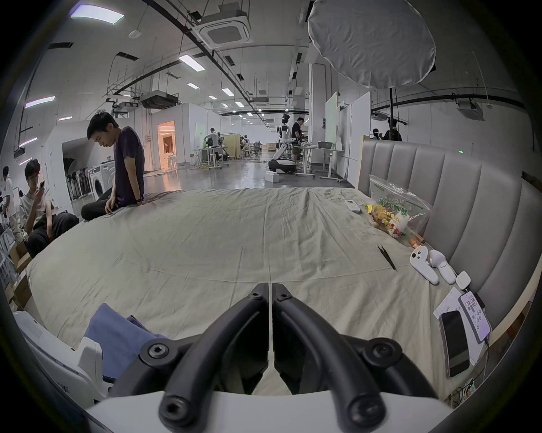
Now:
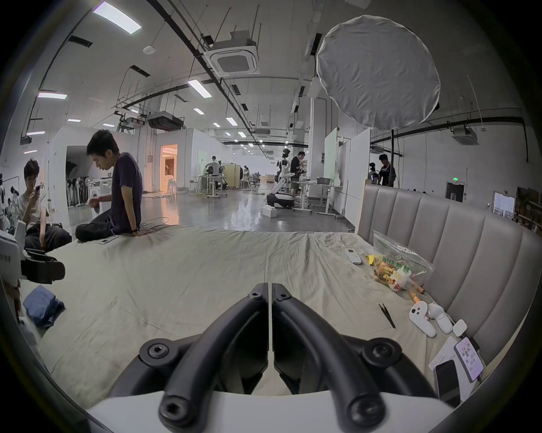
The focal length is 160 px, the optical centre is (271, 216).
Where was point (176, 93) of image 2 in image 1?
[168, 71]
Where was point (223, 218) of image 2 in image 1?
[226, 187]
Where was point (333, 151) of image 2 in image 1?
[334, 116]
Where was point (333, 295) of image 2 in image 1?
[331, 236]
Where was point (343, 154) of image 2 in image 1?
[345, 118]
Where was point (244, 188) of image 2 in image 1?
[246, 157]
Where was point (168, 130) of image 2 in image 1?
[163, 108]
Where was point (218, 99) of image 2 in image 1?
[212, 71]
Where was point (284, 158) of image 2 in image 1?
[284, 124]
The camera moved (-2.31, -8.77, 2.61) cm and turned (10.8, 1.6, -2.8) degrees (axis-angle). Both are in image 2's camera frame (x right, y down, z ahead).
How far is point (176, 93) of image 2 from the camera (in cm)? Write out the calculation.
Same point in image 1: (168, 71)
Lens distortion: too large to triangulate
Depth by eye ≈ 447.6 cm
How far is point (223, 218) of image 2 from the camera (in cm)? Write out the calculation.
Same point in image 1: (226, 187)
Lens distortion: small
With the camera's turn undone = (226, 187) rotated by (-10.8, -1.6, 2.8) degrees = (223, 215)
Disparity in y = 215 − 218 = -3 px, too small to triangulate
Depth by eye ≈ 305.8 cm
